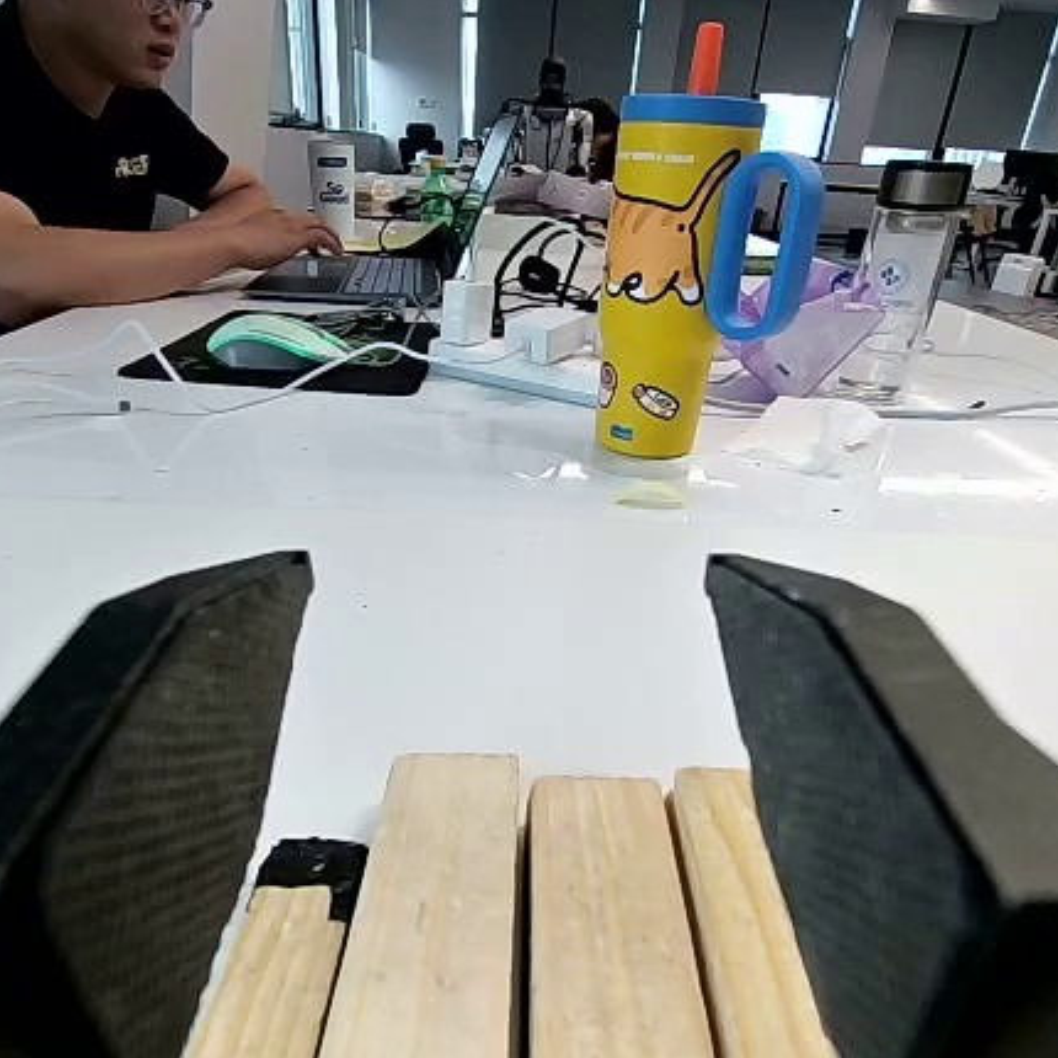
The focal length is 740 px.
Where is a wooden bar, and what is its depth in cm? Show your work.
Pixel: (613, 968)
Endpoints: (532, 918), (685, 918)
Span in pixels = 685 − 532 = 153 px
True span ≈ 3.3 cm
Distance from the camera = focal length × true span ÷ span in pixels = 740 × 3.3 ÷ 153 = 16.0 cm
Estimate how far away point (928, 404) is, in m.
0.62
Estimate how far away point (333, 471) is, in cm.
43.8
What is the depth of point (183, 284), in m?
0.86
